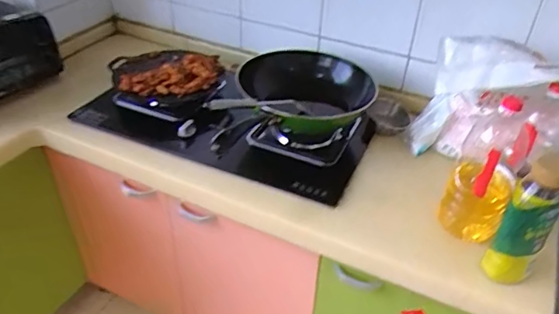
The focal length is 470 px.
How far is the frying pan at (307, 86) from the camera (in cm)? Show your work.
Edges: (238, 89), (378, 89)
True size ≈ 33.2 cm
Apparent size = 378 - 238 = 140 px
Depth = focal length · true size / apparent size = 470 · 33.2 / 140 = 111.5 cm
